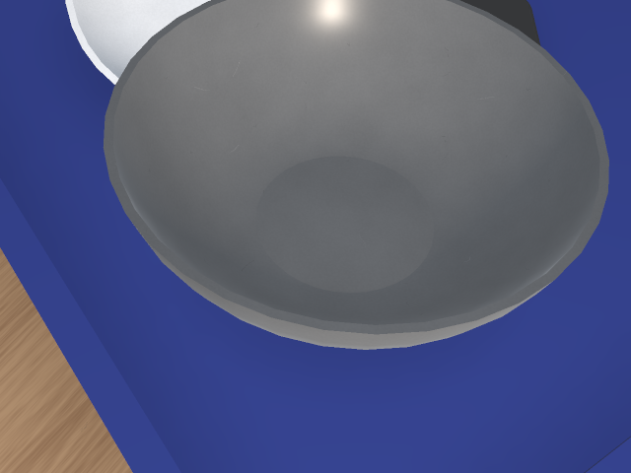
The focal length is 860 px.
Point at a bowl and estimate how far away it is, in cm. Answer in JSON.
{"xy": [356, 165], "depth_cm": 33.9}
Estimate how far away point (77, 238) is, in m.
0.34
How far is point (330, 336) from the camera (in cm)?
23.6
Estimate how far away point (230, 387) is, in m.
0.32
